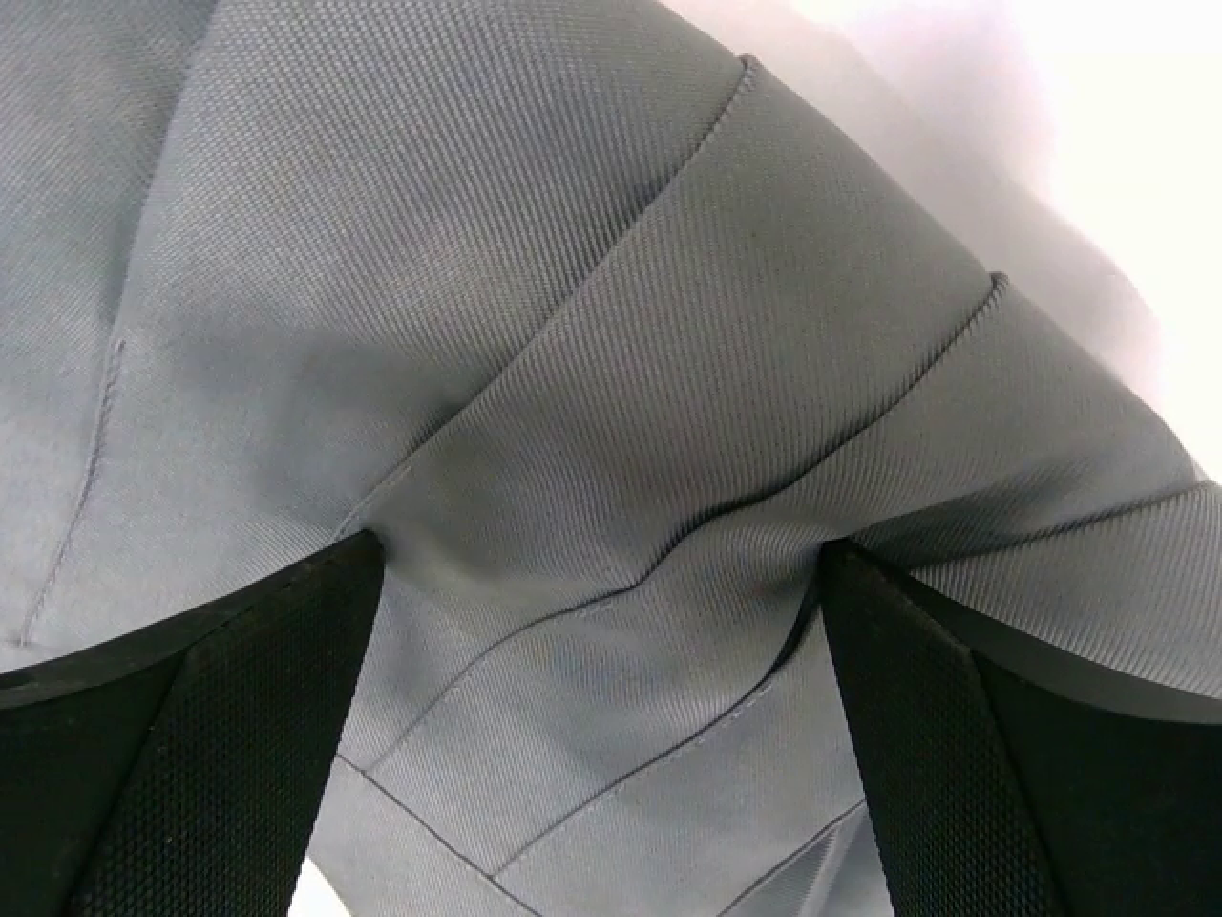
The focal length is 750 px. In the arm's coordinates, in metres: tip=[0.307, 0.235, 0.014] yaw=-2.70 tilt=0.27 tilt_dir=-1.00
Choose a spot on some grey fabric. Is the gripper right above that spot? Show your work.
Grey fabric: at (520, 287)
Going straight down, the gripper lands at: (598, 549)
Offset right in the image: about -0.011 m
Offset up in the image: about 0.055 m
Image right, in the arm's axes = (cos(yaw), sin(yaw)) = (cos(-2.70), sin(-2.70)) = (-0.904, -0.427)
Image up, in the arm's axes = (-sin(yaw), cos(yaw)) = (0.427, -0.904)
Move = offset right * image right + offset up * image up = -0.011 * (-0.904, -0.427) + 0.055 * (0.427, -0.904) = (0.033, -0.045) m
Target = tip + move = (0.307, 0.235) + (0.033, -0.045) = (0.340, 0.190) m
Length of the move = sqrt(0.033^2 + (-0.045)^2) = 0.056 m
Lined up (within 0.02 m)? 0.056 >= 0.02, so no
